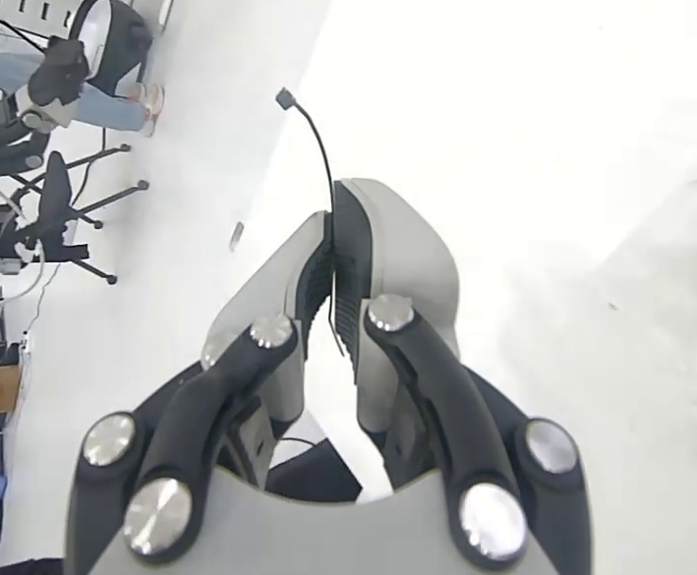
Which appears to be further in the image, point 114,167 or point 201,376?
point 114,167

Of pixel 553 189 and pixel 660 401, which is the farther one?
pixel 553 189

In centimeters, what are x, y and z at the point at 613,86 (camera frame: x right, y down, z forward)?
(13.6, -10.4, 21.4)

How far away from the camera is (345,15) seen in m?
0.343

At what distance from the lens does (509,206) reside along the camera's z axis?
0.838 ft

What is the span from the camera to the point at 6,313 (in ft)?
13.997

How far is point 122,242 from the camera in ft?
8.448

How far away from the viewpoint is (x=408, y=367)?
0.274 ft

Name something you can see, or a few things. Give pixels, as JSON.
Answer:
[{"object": "thin black plastic zip tie", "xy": [316, 140]}]

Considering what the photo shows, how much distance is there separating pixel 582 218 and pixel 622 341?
6.2cm

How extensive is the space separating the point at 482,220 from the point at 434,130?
7.3cm

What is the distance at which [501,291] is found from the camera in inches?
10.31

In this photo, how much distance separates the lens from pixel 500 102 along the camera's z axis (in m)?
0.255

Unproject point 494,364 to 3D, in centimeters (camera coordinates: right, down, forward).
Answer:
(8.4, 4.1, 26.8)

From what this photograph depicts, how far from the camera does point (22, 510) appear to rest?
361.4cm

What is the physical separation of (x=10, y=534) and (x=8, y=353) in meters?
1.399

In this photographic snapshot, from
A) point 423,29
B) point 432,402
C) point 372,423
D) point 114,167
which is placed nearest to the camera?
point 432,402

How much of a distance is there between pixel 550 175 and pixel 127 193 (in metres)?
2.651
